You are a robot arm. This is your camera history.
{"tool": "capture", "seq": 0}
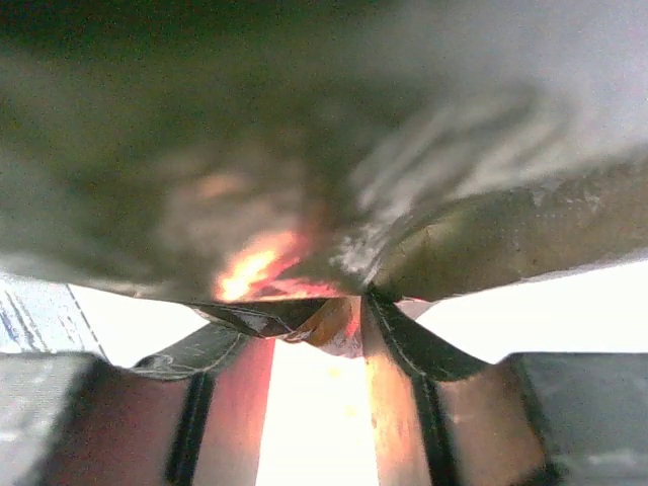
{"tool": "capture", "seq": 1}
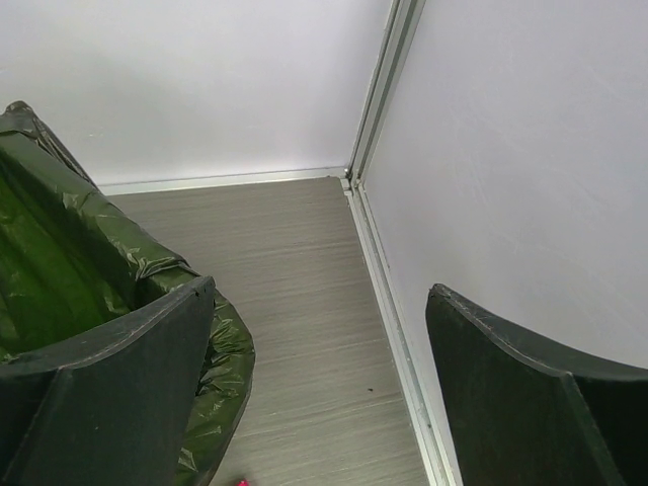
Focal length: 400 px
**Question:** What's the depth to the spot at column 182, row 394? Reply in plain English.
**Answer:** Along the camera's viewing axis, the spot at column 182, row 394 is 4.7 in out.

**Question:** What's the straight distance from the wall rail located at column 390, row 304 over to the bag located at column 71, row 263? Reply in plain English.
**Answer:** As the crow flies, the wall rail located at column 390, row 304 to the bag located at column 71, row 263 is 18.2 in.

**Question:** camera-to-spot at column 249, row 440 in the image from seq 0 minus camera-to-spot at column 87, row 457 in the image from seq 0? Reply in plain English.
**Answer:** From the camera, the spot at column 249, row 440 in the image from seq 0 is more distant than the spot at column 87, row 457 in the image from seq 0 by 2.3 in.

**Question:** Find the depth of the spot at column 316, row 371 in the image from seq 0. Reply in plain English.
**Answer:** From the lens, the spot at column 316, row 371 in the image from seq 0 is about 13.0 in away.

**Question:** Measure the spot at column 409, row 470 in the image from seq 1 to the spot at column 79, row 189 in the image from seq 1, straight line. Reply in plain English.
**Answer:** The estimated distance from the spot at column 79, row 189 in the image from seq 1 to the spot at column 409, row 470 in the image from seq 1 is 20.1 in.

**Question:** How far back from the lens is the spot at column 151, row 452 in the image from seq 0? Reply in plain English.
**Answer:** The estimated depth of the spot at column 151, row 452 in the image from seq 0 from the camera is 2.0 in.

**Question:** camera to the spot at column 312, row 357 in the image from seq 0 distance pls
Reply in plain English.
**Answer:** The spot at column 312, row 357 in the image from seq 0 appears at a camera distance of 13.1 in.

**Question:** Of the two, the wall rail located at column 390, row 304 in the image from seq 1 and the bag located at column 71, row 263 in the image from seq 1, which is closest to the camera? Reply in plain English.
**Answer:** Of the bag located at column 71, row 263 in the image from seq 1 and the wall rail located at column 390, row 304 in the image from seq 1, the one nearer the lens is the bag.

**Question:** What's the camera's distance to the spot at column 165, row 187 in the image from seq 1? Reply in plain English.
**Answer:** Relative to the camera, the spot at column 165, row 187 in the image from seq 1 sits at a depth of 27.5 in.

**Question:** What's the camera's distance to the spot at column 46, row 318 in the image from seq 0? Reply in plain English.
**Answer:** The range from the camera to the spot at column 46, row 318 in the image from seq 0 is 14.1 in.

